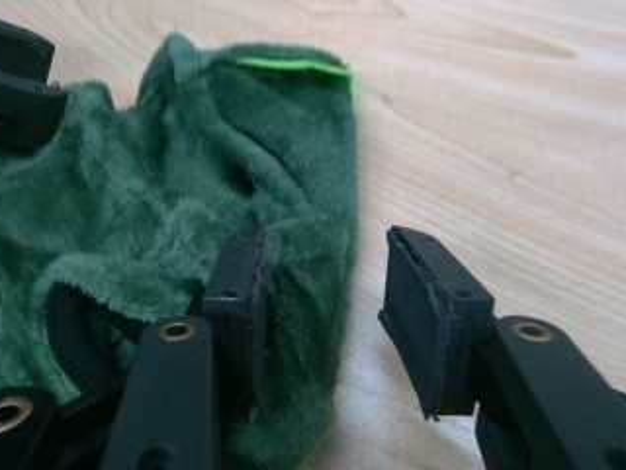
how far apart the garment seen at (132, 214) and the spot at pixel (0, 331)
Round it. 0.05 metres
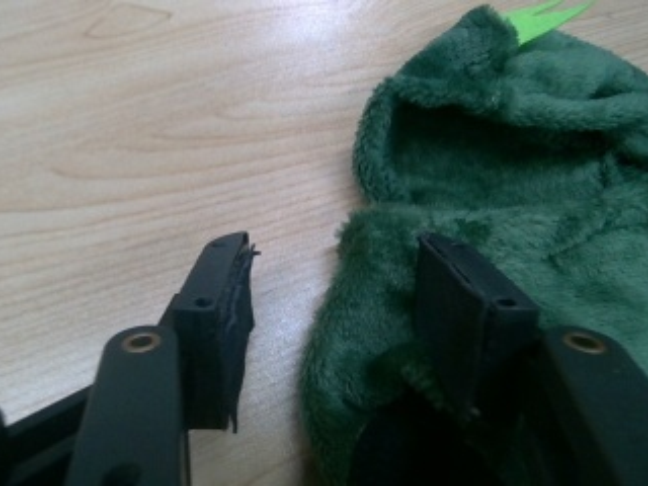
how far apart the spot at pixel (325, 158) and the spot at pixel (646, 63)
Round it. 0.14 metres
